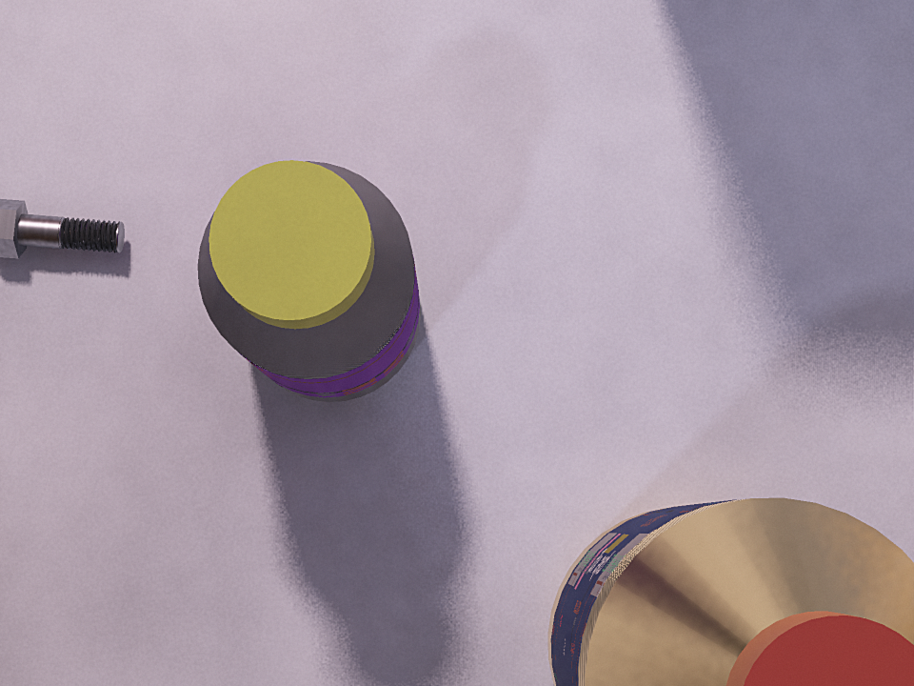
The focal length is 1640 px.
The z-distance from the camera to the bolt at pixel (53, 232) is 397 mm.
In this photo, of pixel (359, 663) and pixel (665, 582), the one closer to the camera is pixel (665, 582).
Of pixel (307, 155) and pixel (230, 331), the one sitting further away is pixel (307, 155).
